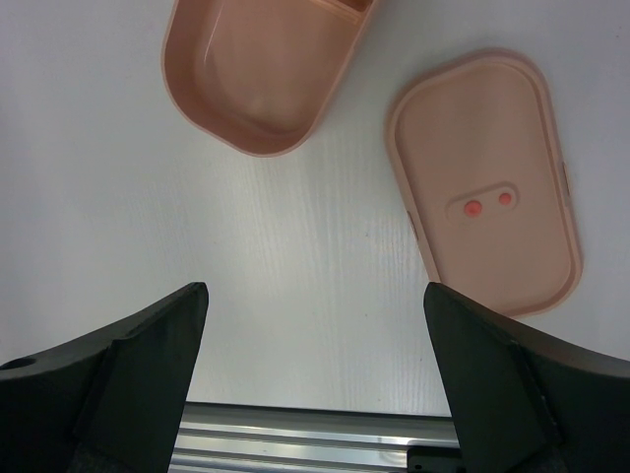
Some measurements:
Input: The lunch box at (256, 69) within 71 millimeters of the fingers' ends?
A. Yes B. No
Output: B
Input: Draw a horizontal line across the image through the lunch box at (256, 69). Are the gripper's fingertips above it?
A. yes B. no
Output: B
